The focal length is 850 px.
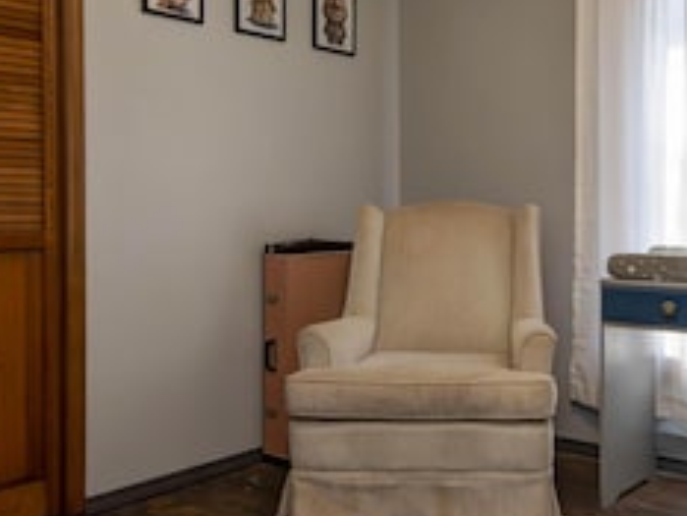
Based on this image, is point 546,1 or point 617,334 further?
point 546,1

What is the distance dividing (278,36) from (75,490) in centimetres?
180

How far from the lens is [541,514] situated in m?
2.49

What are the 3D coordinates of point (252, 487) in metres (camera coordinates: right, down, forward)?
(-0.29, 0.82, 3.20)

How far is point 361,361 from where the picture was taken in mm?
2978

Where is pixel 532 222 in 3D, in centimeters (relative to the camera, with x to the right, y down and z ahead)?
(70, -13, 303)

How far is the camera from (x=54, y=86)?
292 centimetres

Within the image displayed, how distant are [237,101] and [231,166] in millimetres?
250

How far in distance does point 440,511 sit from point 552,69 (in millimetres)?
1796

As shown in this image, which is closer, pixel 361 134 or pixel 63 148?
pixel 63 148

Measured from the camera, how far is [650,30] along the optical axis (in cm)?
293

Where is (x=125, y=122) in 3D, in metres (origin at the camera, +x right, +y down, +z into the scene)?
(-0.70, -0.47, 3.07)

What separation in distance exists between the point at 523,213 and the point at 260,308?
112cm

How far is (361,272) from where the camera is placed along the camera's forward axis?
3.23m

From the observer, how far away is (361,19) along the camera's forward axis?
3.82 meters

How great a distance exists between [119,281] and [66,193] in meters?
0.35

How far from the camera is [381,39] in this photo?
3.91 meters

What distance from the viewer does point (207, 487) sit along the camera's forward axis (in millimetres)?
3242

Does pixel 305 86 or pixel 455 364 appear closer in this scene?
pixel 455 364

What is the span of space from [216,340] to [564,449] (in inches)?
56.2

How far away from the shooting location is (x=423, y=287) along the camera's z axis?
317 centimetres
